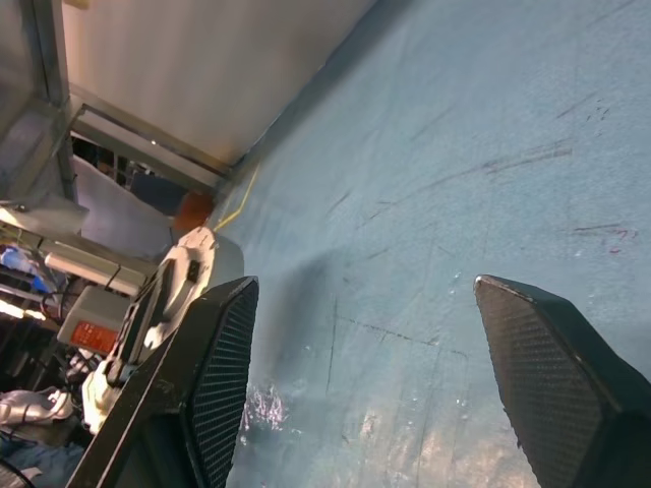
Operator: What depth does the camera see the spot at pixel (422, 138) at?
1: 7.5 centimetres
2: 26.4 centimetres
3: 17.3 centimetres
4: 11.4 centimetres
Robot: 2
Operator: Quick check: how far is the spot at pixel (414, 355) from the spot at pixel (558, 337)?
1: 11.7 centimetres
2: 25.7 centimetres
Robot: 1
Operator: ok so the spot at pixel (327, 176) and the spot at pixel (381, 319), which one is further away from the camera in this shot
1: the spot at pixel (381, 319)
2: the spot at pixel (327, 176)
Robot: 2
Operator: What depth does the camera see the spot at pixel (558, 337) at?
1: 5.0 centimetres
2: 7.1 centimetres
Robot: 2
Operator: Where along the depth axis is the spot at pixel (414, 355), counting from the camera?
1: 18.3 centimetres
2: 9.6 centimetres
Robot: 1
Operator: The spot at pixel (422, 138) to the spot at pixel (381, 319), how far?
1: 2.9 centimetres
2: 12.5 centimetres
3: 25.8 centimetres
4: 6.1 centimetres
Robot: 2
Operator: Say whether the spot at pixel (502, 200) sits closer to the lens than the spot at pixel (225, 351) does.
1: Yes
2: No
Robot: 2
